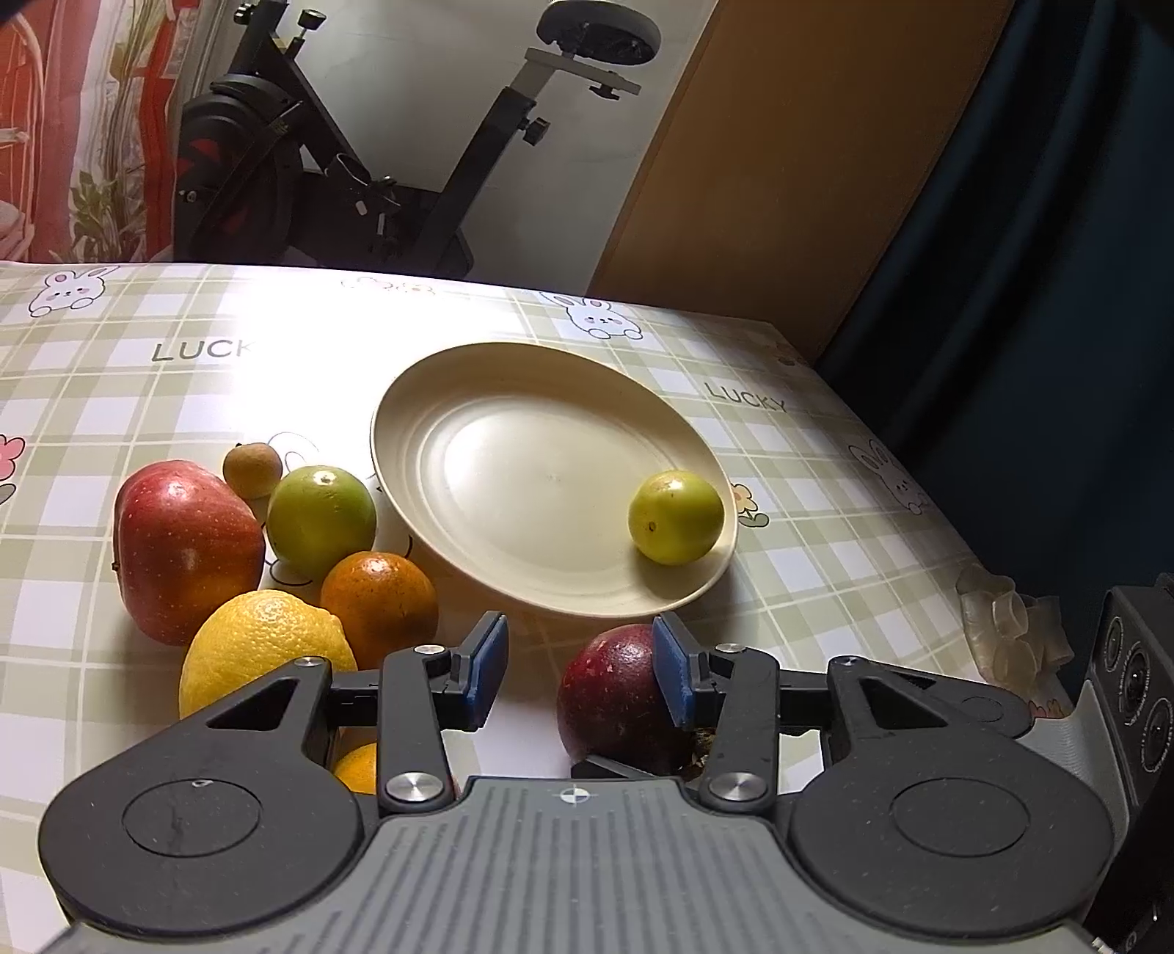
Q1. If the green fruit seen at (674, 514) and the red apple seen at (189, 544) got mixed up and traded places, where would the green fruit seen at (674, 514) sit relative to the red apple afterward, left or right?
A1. left

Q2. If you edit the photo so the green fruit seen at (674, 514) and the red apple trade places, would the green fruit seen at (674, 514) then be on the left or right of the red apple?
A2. left

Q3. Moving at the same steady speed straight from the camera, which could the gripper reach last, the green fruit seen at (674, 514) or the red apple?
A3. the green fruit

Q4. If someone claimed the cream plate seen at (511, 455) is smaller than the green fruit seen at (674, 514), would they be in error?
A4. yes

